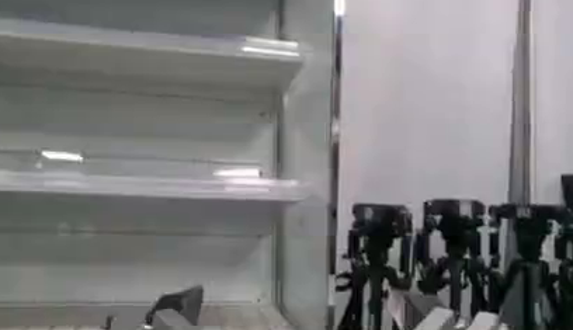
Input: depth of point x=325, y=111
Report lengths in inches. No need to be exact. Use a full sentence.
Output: Point x=325, y=111 appears at a camera distance of 43 inches.
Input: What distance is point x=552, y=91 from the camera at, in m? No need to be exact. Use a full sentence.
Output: The distance from the camera to point x=552, y=91 is 2.08 meters.
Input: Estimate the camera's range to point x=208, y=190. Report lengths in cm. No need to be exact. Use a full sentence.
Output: Point x=208, y=190 lies at roughly 108 centimeters from the camera.
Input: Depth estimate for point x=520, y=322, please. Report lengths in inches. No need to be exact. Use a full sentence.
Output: The distance between the lens and point x=520, y=322 is 59 inches.
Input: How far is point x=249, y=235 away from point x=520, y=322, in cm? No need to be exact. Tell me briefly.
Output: Straight-line distance, point x=249, y=235 to point x=520, y=322: 92 centimeters.
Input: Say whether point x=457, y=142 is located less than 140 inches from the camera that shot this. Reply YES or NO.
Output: YES
